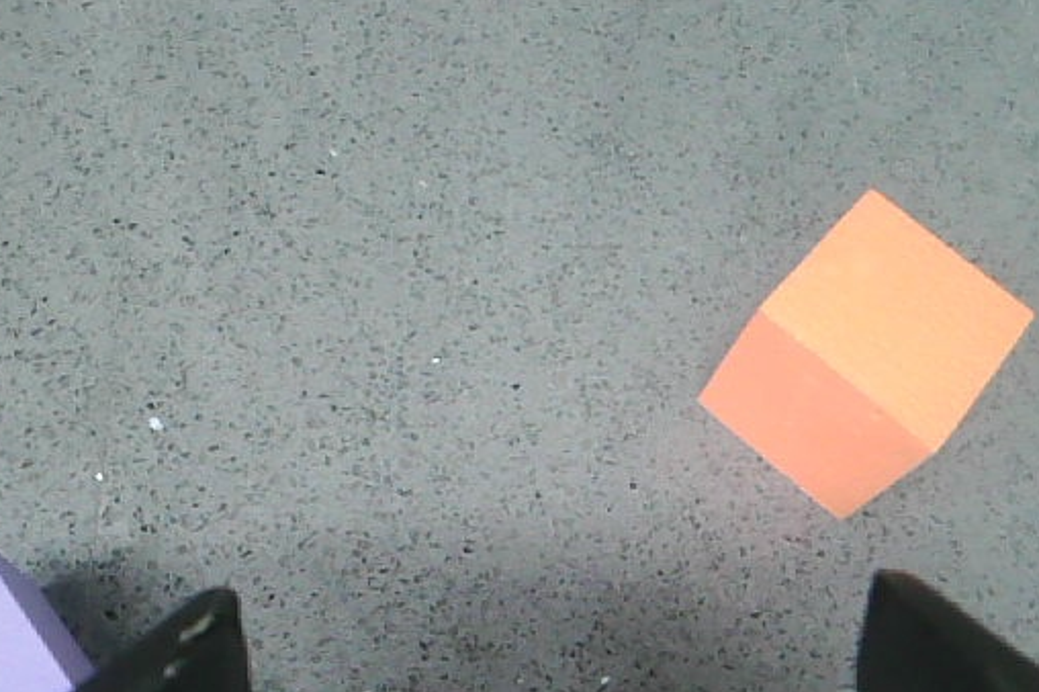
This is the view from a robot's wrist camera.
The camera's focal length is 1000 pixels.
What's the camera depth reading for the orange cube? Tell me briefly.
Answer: About 272 mm.
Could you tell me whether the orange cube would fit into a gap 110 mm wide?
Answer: yes
